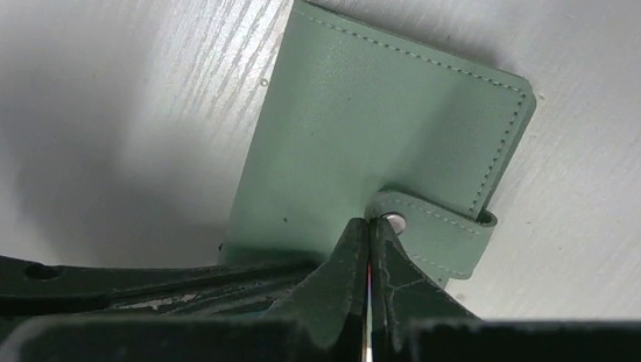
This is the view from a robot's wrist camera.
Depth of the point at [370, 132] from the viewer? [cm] approximately 15.6 cm
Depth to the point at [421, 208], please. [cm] approximately 15.8 cm
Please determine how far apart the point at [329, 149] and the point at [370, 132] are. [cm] approximately 1.4 cm
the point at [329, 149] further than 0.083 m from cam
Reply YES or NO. YES
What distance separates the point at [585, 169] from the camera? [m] approximately 0.155 m
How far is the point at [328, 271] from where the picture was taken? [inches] approximately 4.0 in
